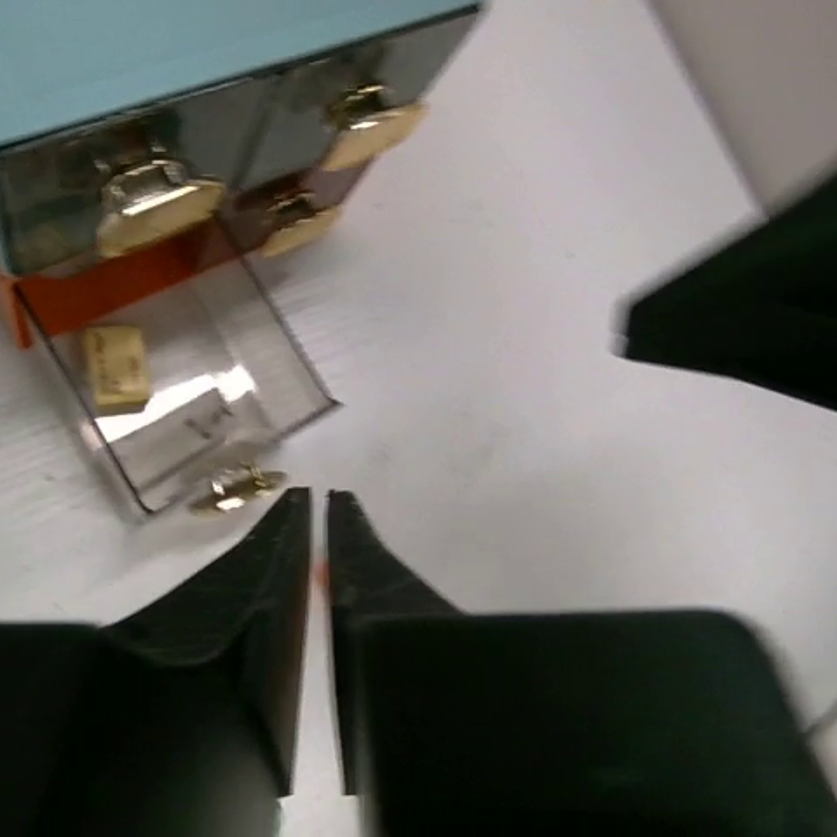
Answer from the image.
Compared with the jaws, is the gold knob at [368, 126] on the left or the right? Right.
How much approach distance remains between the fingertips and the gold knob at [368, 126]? Approx. 13.4 centimeters.
